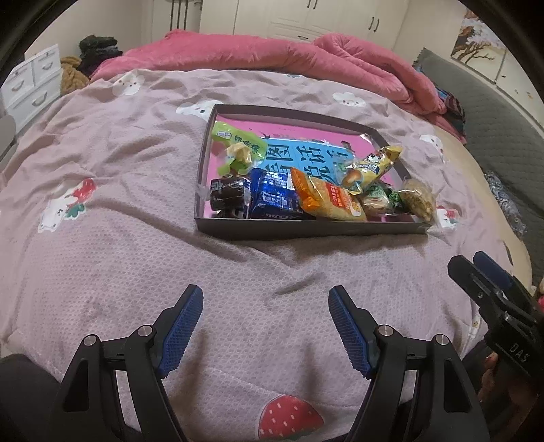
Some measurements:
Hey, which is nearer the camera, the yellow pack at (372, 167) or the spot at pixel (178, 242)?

the spot at pixel (178, 242)

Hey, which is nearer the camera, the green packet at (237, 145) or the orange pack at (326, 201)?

the orange pack

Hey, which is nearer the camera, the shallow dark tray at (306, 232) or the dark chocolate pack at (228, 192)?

the dark chocolate pack

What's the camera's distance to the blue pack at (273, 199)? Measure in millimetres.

194 millimeters

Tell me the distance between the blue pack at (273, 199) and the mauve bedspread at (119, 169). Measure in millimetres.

209 millimeters

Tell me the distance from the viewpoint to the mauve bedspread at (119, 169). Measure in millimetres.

217 millimeters

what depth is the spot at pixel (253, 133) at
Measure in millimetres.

265 millimeters

